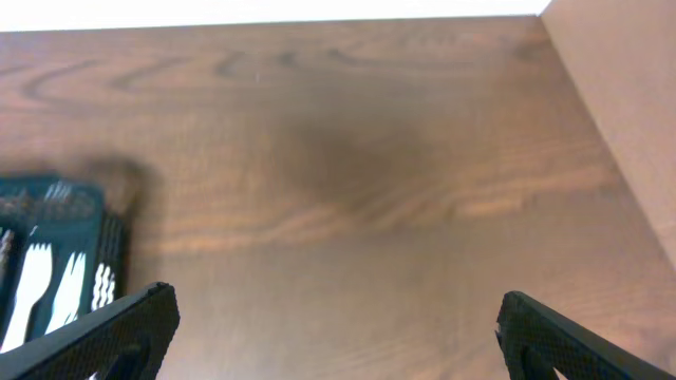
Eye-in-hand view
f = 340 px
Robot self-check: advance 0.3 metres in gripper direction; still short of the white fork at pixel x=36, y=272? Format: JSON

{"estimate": false}

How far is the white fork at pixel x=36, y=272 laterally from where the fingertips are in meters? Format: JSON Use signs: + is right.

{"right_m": -0.314}

